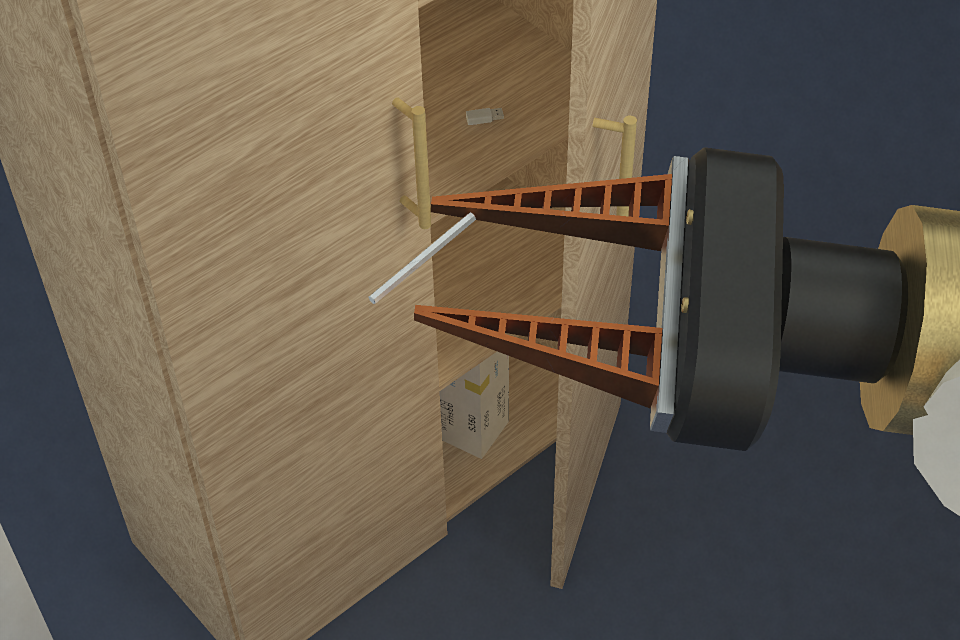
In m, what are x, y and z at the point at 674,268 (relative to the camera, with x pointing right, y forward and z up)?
(0.065, 0.517, 0.017)

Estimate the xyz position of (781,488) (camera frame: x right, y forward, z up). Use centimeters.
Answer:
(36.4, 186.0, -20.4)

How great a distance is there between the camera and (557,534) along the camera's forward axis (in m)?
1.688

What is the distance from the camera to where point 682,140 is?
2.262m

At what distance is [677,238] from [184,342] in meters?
0.818

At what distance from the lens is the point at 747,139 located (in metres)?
2.261

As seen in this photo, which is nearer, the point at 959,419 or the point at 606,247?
the point at 959,419

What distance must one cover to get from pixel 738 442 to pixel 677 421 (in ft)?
0.072

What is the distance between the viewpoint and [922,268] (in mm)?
490

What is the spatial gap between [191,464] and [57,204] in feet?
0.906

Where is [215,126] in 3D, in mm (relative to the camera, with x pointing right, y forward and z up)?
(-198, 1154, 145)

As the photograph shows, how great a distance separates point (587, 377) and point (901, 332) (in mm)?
103

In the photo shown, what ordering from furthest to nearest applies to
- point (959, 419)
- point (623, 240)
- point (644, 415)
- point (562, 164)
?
point (644, 415) > point (562, 164) > point (623, 240) > point (959, 419)

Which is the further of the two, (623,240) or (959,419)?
(623,240)

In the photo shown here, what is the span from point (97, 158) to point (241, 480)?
427 mm

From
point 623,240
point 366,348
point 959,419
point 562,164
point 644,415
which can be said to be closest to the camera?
point 959,419

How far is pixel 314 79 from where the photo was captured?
47.18 inches

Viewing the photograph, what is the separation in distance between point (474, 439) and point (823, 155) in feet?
2.417

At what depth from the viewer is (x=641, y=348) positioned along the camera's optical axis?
51.3 centimetres

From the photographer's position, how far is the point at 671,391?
494 mm

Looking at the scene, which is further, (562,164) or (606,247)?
(562,164)

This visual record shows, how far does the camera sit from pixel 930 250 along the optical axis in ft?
1.607

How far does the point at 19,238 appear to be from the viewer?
7.057ft
